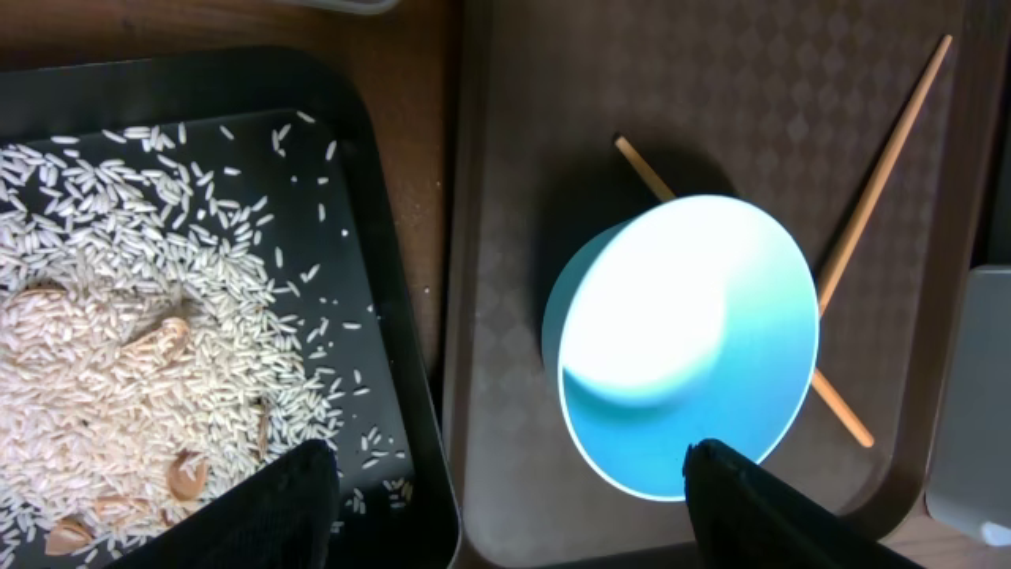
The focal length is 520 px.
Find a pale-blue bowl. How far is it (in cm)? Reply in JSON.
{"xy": [680, 342], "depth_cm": 23.9}
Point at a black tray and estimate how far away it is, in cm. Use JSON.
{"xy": [237, 87], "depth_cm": 16.3}
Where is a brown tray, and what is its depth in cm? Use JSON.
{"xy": [752, 89], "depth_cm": 24.4}
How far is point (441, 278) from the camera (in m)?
0.21
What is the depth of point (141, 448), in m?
0.17
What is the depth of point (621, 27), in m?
0.22
